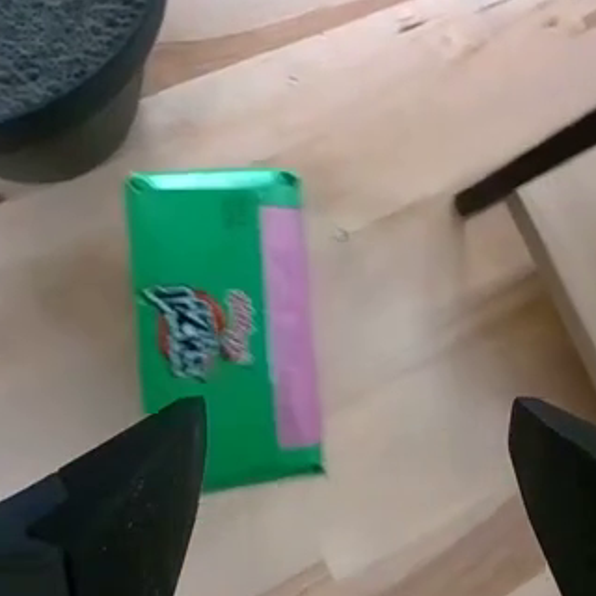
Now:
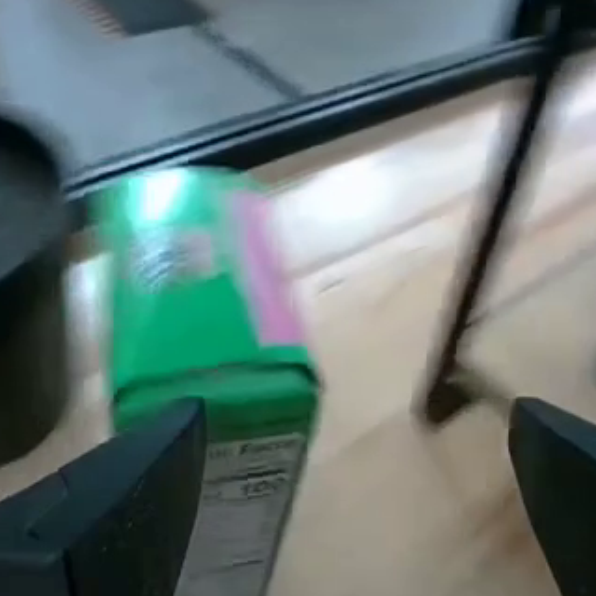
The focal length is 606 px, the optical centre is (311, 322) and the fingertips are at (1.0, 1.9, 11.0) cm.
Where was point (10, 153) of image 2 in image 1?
out of view
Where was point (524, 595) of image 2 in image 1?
[483, 366]
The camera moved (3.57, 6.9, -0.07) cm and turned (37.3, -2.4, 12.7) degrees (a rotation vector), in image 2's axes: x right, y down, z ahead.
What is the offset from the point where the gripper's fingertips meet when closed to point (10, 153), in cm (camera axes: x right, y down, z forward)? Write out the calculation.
Match in image 1: out of view, so can't triangulate
Estimated depth ≈ 22.2 cm
Right of the camera = (x - centre x) · depth / focal length = (10 - 311) · 22.2 / 606 = -11.0 cm
Down from the camera = (y - centre y) · depth / focal length = (153 - 322) · 22.2 / 606 = -6.2 cm
From the fingertips = (right, down, depth) - fingertips = (-11.0, -6.2, 22.2) - (1.0, 1.9, 11.0) = (-12.0, -8.1, 11.2) cm
Between the fingers? no
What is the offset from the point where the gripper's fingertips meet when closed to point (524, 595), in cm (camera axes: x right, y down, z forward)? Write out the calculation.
Match in image 1: (483, 366)
Lens distortion: small
Corrected for the turn = (483, 366) rotated by (-37.3, 2.4, -12.7) degrees = (629, 793)
Shift in y = 793 - 595 = 198 px
Pixels from centre = 793 - 322 = 471 px
Depth = (focal length · move down - pixels from centre · move ahead) / shift = (606 · 6.9 - 471 · (-0.07)) / 198 = (4181.4 - (-32.97)) / 198 = 4214.37 / 198 = 21.3 cm
Right of the camera ≈ 7.6 cm
Down from the camera ≈ 9.7 cm
From the fingertips = (right, down, depth) - fingertips = (7.6, 9.7, 21.3) - (1.0, 1.9, 11.0) = (6.6, 7.8, 10.3) cm
Between the fingers? no
